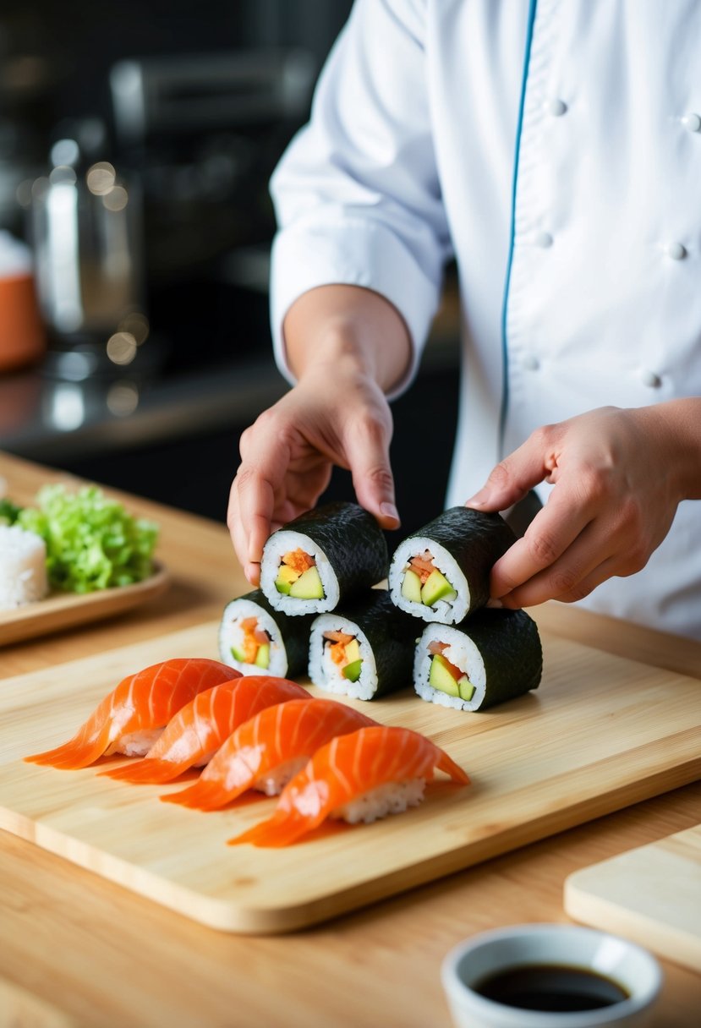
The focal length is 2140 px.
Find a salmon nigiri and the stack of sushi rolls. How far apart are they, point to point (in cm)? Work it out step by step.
Salmon nigiri: at (354, 784), depth: about 82.2 cm
Stack of sushi rolls: at (462, 614), depth: about 93.7 cm
Gap in the image plane: about 7.6 cm
Depth gap = 93.7 - 82.2 = 11.5 cm
Total distance = sqrt(gap in the image plane^2 + depth gap^2) = sqrt(7.6^2 + 11.5^2) = 13.8 cm
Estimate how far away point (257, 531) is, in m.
0.973
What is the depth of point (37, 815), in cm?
84.5
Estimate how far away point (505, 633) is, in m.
0.953
